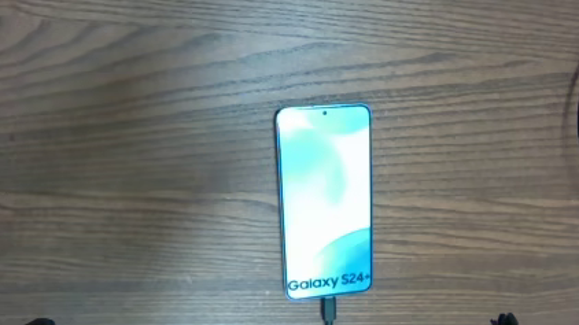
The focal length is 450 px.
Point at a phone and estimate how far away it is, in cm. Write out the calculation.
Pixel: (324, 132)
Endpoints: (323, 106), (331, 295)
Size in the image = √((331 − 323)² + (295 − 106)²) = 189 px
Actual size ≈ 15.6 cm
Distance from the camera = focal length × actual size ÷ size in the image = 450 × 15.6 ÷ 189 = 37.1 cm
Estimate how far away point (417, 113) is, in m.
0.364
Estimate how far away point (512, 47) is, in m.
0.367
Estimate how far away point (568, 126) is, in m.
0.392
